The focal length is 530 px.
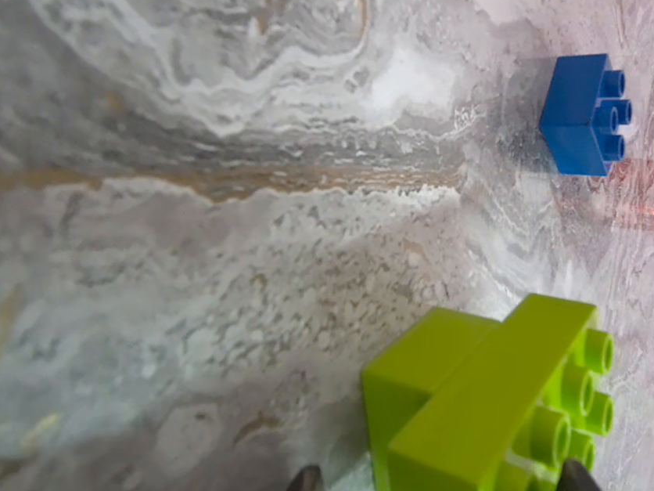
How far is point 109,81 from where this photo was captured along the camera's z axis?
0.248 feet

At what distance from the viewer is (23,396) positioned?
0.075 metres

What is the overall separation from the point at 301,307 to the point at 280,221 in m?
0.017

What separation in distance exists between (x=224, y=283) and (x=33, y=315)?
2.6cm

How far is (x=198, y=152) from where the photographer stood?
0.281 ft

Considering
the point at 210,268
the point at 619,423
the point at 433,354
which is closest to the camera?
the point at 210,268

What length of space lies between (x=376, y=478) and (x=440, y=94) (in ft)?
0.288

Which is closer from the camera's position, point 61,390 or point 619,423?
point 61,390

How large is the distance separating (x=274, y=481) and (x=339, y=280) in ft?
0.118

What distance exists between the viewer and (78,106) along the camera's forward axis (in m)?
0.074

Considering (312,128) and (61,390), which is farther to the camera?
(312,128)

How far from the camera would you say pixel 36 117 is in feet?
0.232

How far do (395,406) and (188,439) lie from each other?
4.3 centimetres

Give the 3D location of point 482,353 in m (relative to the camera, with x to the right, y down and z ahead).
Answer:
(0.033, 0.021, 0.109)

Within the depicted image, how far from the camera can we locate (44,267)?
0.074 meters

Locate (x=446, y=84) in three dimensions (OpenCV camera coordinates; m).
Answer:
(0.032, -0.039, 0.132)

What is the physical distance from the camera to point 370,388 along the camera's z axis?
0.119 metres

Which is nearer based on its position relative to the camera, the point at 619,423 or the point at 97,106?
the point at 97,106

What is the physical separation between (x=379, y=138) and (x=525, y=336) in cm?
5.2

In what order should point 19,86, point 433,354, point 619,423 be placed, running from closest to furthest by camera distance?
point 19,86 < point 433,354 < point 619,423

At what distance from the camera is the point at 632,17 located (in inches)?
10.26

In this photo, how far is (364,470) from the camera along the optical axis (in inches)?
4.93

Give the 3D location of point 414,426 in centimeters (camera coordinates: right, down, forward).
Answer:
(1.6, 2.9, 9.3)
